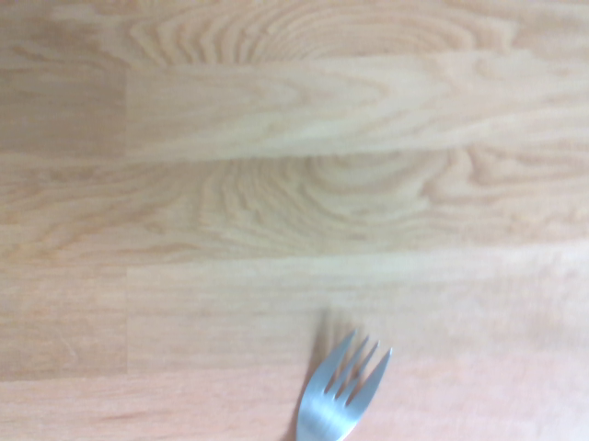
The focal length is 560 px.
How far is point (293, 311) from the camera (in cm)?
26.3
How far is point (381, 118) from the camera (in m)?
0.277
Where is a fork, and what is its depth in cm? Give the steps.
Position in the image: (328, 413)
Edges: (311, 378), (367, 406)
Size in the image = √((367 - 311)² + (406 - 378)²) = 63 px
True size ≈ 2.8 cm
Depth = focal length · true size / size in the image = 560 · 2.8 / 63 = 24.9 cm
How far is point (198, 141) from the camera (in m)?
0.276
